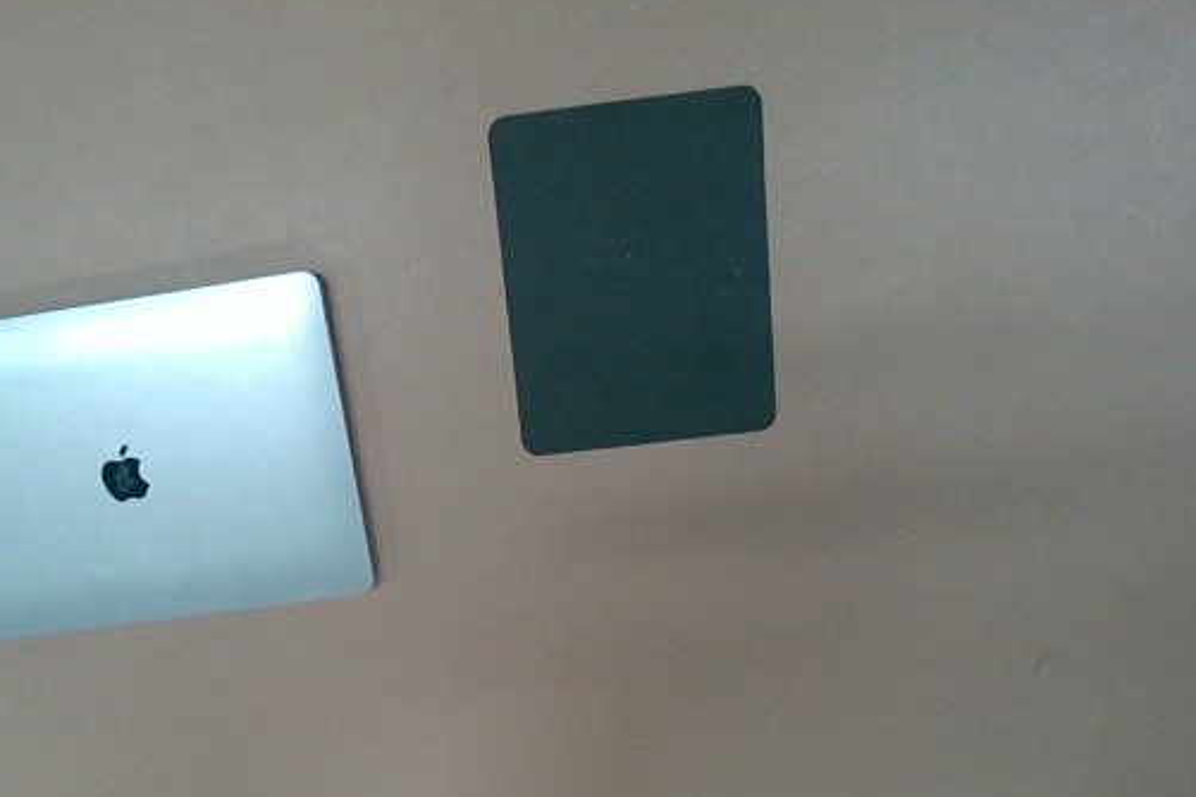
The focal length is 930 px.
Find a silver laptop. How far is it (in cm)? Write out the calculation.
Location: (134, 459)
Edges: (91, 305), (141, 621)
Size in the image = √((141 − 91)² + (621 − 305)²) = 320 px
Real size ≈ 21.2 cm
Depth = focal length × real size ÷ size in the image = 930 × 21.2 ÷ 320 = 61.6 cm
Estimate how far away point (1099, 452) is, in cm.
59.7
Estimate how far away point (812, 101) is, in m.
0.549
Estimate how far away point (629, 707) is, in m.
0.648
